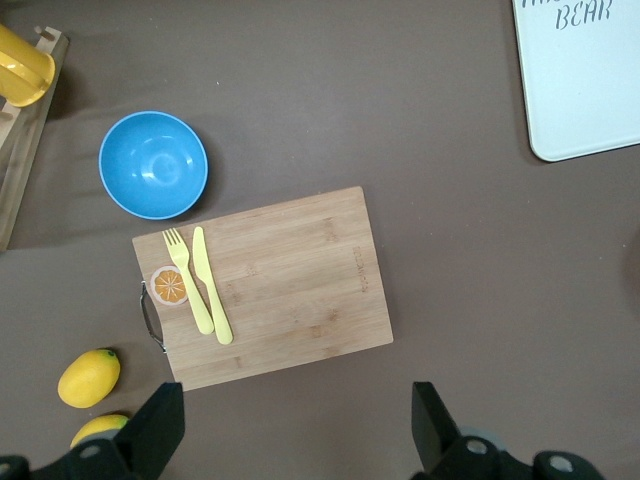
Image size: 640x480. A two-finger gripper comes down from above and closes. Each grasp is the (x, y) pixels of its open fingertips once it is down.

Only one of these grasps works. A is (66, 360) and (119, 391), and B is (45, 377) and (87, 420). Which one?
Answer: A

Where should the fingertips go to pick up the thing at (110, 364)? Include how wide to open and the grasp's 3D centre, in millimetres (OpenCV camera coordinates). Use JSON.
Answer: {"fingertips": [[72, 353], [116, 395]], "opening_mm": 86, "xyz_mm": [-327, 186, 551]}

